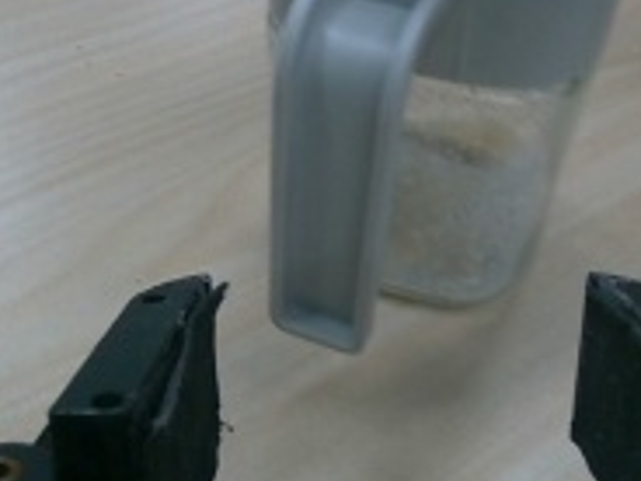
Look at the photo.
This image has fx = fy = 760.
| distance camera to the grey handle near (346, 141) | 5 inches |
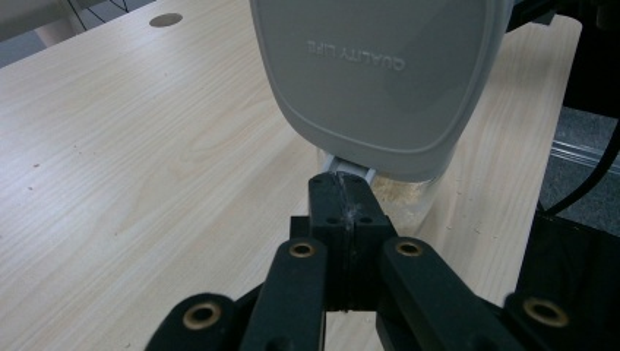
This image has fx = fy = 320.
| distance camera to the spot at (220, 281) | 8 inches |
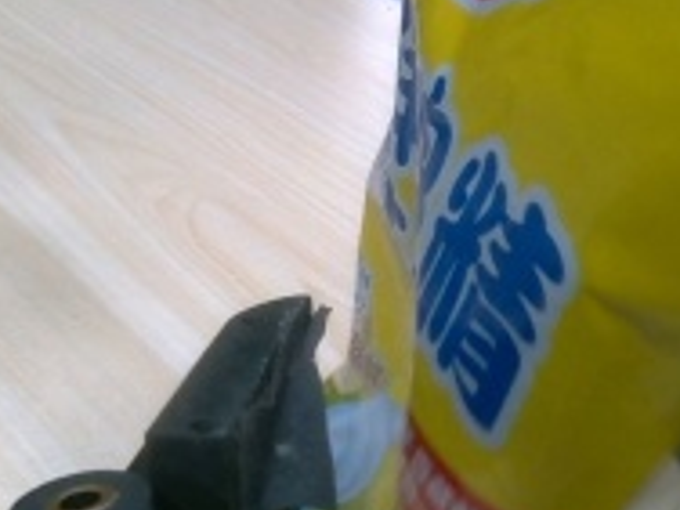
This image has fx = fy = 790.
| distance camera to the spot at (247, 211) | 14 inches |
